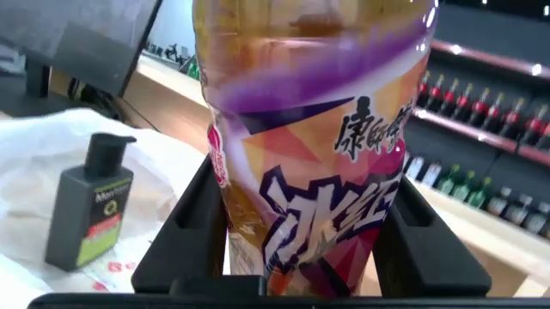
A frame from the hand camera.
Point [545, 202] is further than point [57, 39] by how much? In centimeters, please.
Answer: 94.6cm.
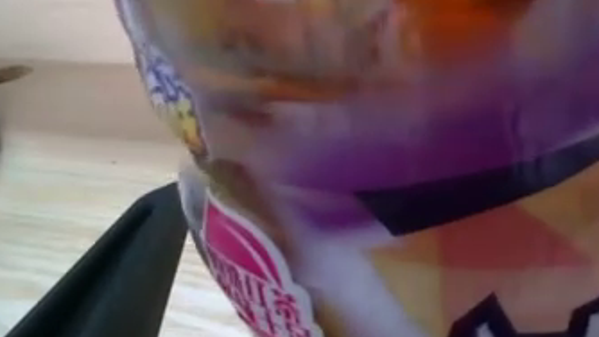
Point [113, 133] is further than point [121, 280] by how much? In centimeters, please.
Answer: 32.7cm.
